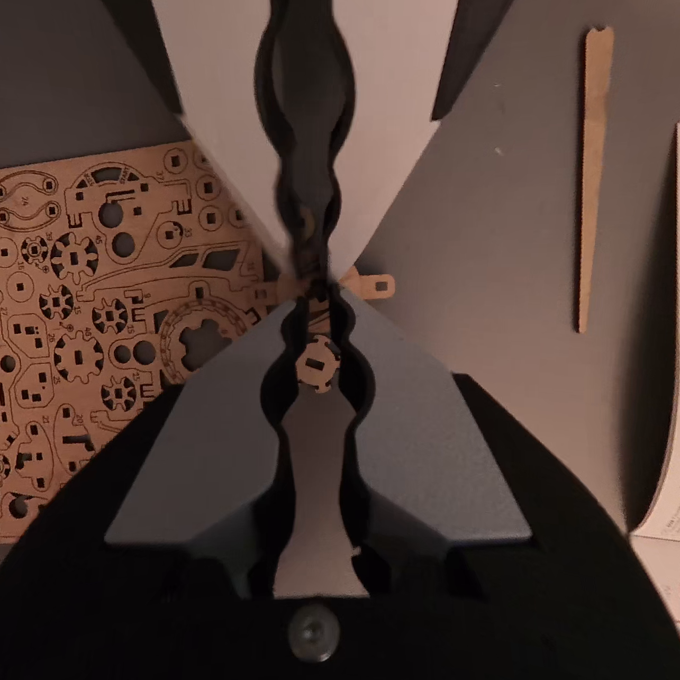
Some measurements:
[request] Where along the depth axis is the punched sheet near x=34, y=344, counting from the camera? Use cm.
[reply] About 18.1cm
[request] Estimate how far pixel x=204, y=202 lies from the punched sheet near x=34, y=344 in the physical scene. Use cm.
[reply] About 9.8cm
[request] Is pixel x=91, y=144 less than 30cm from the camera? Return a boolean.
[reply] True
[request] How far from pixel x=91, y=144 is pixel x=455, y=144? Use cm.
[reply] About 14.8cm
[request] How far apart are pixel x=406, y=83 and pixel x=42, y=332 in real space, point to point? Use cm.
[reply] About 17.6cm
